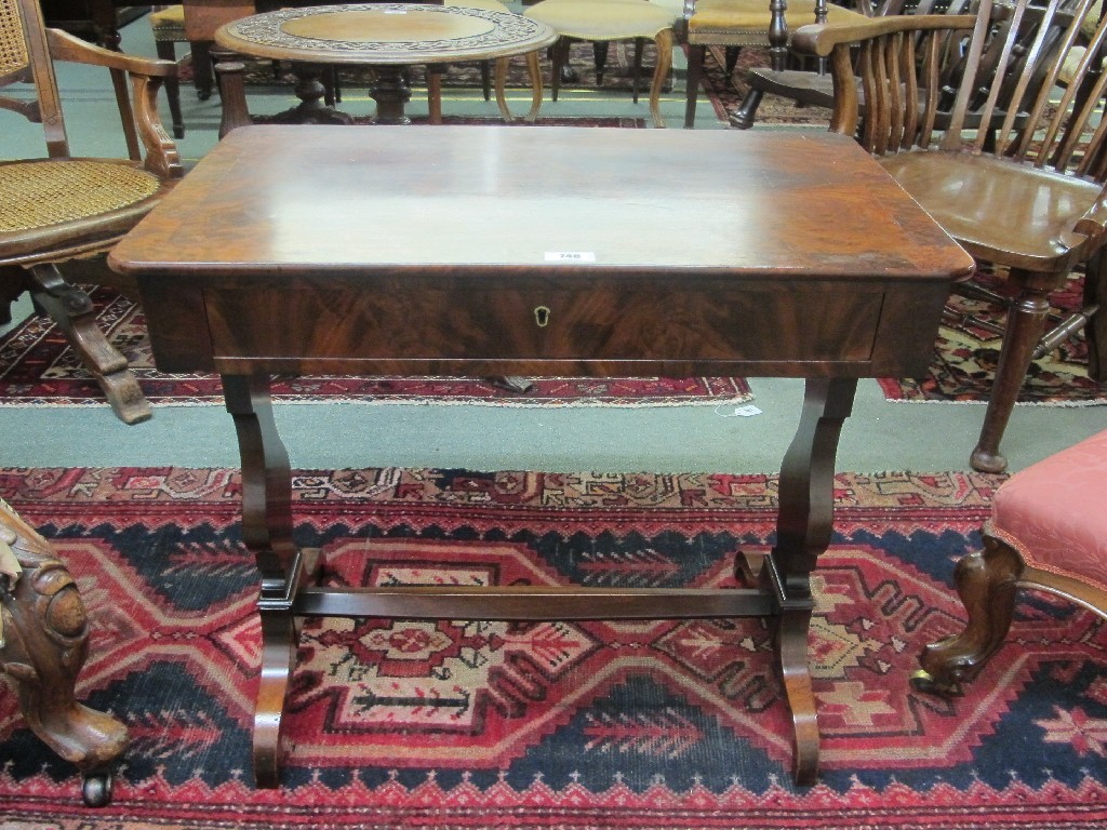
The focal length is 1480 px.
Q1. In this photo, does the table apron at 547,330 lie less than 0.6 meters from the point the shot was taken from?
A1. Nope.

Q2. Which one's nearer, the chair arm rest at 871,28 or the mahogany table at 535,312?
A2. Closer: the mahogany table

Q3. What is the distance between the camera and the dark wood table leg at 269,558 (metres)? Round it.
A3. 1.8 meters or so.

